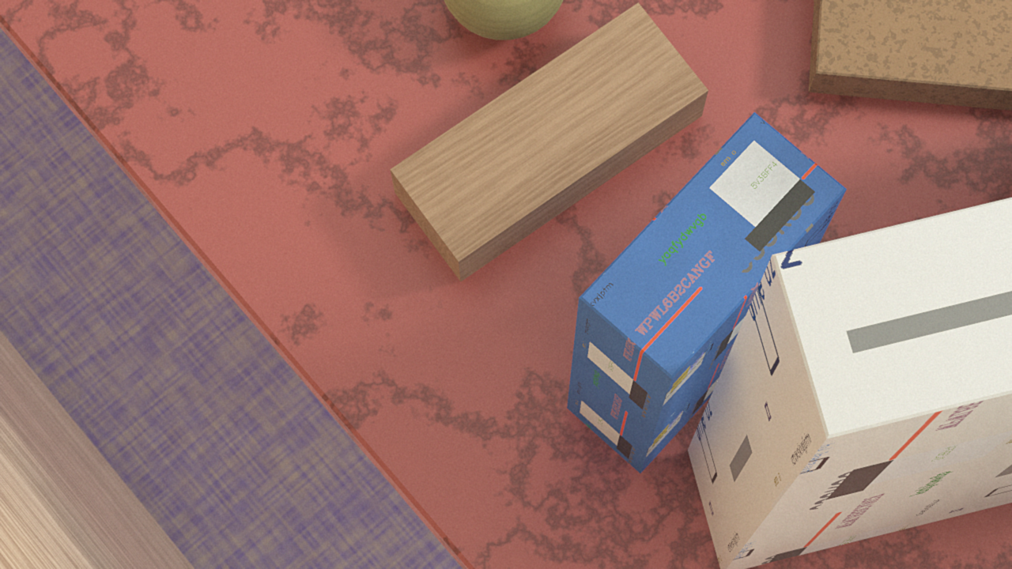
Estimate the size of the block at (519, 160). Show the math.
True span ≈ 13.3 cm
Edge pixels: (421, 228), (677, 52)
Span in pixels = sqrt((677 - 421)^2 + (228 - 52)^2) = 311 px
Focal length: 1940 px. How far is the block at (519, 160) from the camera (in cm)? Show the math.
Distance = focal length * true span / span in pixels = 1940 * 13.3 / 311 = 83.0 cm
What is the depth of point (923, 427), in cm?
55.2
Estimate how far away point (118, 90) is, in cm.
86.3
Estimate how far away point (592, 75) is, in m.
0.831
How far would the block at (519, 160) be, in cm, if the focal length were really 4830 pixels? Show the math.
Distance = focal length * true span / span in pixels = 4830 * 13.3 / 311 = 206.6 cm
